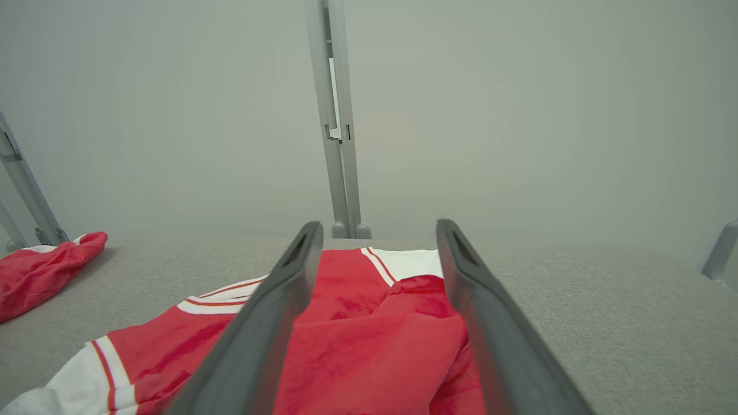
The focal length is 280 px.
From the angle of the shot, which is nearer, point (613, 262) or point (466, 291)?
point (466, 291)

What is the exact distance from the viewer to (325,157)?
71.0 cm

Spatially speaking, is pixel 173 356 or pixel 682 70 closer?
pixel 173 356

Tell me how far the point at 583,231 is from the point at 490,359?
806mm

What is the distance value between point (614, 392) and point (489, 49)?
584 mm

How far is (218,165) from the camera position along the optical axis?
75.9cm

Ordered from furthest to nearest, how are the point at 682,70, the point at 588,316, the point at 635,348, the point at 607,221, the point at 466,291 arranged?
1. the point at 607,221
2. the point at 682,70
3. the point at 588,316
4. the point at 635,348
5. the point at 466,291

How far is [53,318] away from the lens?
0.310 meters

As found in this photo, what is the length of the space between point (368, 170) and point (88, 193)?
889 mm

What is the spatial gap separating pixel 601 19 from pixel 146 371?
0.854 m

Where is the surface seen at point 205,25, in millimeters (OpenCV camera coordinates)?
(-366, -408, 621)

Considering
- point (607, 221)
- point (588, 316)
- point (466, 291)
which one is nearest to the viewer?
point (466, 291)

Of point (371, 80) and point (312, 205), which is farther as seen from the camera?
point (312, 205)

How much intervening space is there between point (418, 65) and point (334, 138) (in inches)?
9.76

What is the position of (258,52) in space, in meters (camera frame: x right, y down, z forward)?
(-0.250, -0.349, 0.632)

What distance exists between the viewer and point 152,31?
2.095ft

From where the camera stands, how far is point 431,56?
22.89 inches

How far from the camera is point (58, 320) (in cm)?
30.5

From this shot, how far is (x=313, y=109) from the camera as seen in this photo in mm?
668

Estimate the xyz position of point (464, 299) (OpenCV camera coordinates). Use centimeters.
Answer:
(2.7, 2.7, 8.1)

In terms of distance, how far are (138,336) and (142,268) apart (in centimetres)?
17.9

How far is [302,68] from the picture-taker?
0.634 m

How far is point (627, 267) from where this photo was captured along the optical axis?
350 mm
